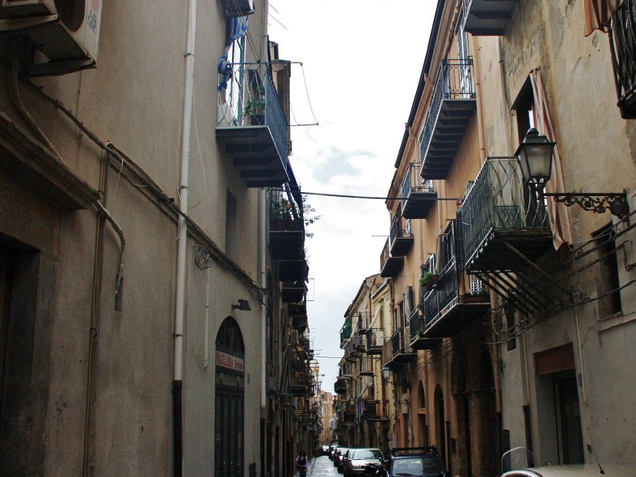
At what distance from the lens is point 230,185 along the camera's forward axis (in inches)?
511

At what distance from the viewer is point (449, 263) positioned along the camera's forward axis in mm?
16319

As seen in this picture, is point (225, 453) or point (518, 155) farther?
point (225, 453)

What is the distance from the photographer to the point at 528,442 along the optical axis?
38.0ft

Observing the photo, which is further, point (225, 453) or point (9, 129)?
point (225, 453)

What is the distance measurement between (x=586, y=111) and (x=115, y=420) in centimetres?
696

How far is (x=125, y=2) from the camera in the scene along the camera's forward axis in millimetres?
7492

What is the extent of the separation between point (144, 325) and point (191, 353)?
2049mm

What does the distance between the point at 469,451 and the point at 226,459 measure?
27.8 ft

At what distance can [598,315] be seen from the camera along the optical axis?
8784 millimetres

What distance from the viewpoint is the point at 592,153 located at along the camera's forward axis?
896 centimetres

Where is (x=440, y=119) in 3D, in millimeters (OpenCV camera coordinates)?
(2918, -2831, 16216)

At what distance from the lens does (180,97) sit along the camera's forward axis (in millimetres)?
9805

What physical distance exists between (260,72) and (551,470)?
29.9ft

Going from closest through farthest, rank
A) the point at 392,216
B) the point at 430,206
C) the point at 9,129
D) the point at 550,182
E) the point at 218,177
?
the point at 9,129
the point at 550,182
the point at 218,177
the point at 430,206
the point at 392,216

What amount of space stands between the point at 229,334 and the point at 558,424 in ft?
19.4

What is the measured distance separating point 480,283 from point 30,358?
11.0 metres

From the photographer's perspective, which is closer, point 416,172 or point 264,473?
point 264,473

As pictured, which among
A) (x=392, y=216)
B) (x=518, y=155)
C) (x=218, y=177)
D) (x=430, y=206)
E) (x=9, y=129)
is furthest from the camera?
(x=392, y=216)

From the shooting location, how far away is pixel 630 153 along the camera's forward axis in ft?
25.6

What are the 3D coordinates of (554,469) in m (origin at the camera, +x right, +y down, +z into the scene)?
(2.25, 2.20, 6.53)

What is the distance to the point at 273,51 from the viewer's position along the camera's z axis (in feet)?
70.5

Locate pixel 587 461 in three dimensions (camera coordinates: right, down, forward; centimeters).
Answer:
(360, 299, 915)
